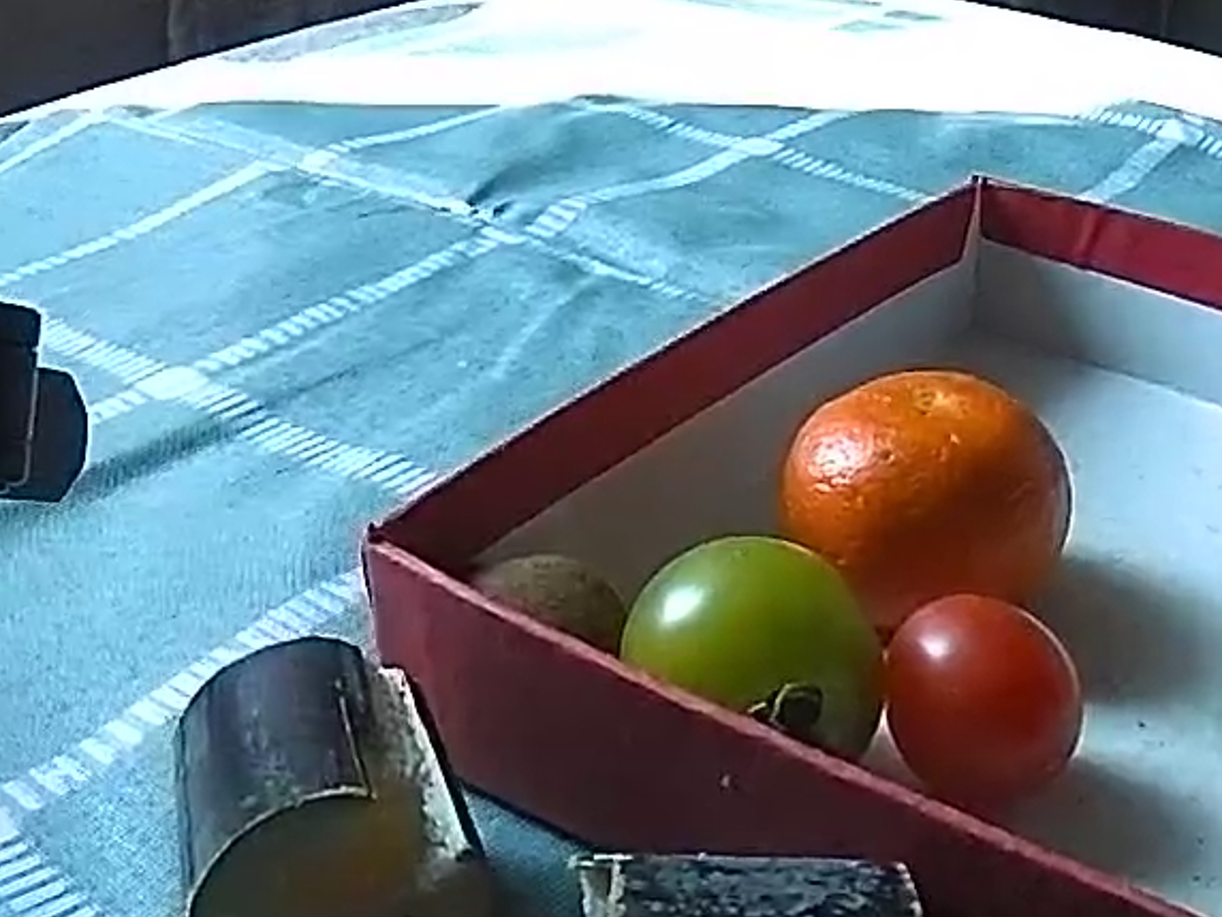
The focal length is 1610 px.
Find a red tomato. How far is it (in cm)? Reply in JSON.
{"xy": [985, 706], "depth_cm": 19.9}
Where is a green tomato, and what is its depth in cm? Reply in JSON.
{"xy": [759, 629], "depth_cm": 19.2}
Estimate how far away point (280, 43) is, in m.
0.563
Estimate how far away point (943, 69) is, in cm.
54.9
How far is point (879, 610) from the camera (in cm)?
23.1
